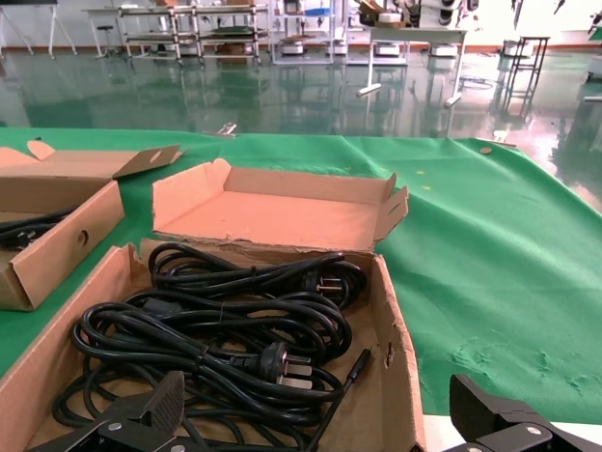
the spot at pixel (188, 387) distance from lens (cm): 26.5
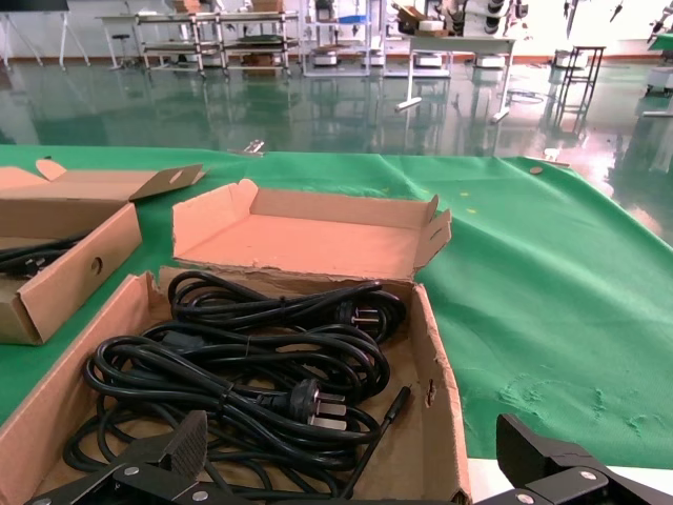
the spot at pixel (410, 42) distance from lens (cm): 299.9
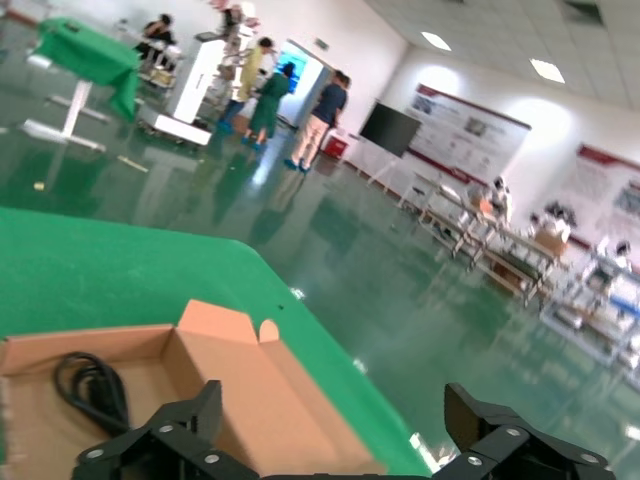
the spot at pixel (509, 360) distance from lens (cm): 287.9
